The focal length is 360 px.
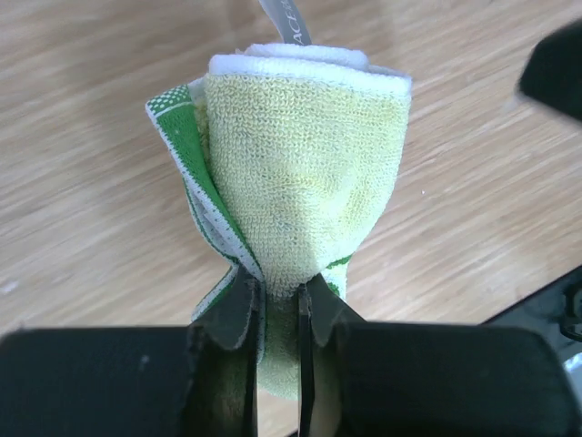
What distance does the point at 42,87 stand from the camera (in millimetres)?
161

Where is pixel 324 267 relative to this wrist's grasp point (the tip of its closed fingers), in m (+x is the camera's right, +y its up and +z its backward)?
(0.013, 0.004, 0.037)

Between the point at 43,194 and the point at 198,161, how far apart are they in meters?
0.126

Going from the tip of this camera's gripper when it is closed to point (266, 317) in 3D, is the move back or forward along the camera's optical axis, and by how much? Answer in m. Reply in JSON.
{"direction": "back", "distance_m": 0.037}

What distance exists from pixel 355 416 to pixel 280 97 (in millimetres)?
74

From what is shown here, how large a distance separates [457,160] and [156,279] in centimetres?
21.1

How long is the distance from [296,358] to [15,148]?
6.35 inches

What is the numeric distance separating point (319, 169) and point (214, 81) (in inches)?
1.44

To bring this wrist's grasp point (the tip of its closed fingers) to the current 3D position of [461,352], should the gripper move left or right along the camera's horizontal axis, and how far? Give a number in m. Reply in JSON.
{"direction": "right", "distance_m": 0.019}

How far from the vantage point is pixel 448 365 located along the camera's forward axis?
32mm

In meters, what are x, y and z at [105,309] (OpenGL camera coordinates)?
(-0.109, -0.052, -0.207)

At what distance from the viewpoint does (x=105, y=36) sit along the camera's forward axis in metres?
0.162

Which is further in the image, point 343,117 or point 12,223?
point 12,223

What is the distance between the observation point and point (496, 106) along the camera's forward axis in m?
0.238

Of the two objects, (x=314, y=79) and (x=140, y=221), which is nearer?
(x=314, y=79)

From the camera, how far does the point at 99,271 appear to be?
0.651ft

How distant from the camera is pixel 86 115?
0.559 ft

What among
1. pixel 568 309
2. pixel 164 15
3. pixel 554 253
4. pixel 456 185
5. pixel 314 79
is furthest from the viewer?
pixel 568 309

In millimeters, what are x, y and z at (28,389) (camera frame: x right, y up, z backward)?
(-22, -14, -30)

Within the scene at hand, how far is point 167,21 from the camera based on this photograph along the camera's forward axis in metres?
0.167

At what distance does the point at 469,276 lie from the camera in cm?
28.7

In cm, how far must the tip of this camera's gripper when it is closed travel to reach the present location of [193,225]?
7.9

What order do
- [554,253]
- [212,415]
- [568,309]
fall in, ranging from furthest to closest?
[568,309]
[554,253]
[212,415]

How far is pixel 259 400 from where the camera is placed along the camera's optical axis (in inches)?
10.58

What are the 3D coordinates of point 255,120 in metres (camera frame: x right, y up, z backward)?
(-0.010, 0.026, -0.093)

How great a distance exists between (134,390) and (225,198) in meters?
0.077
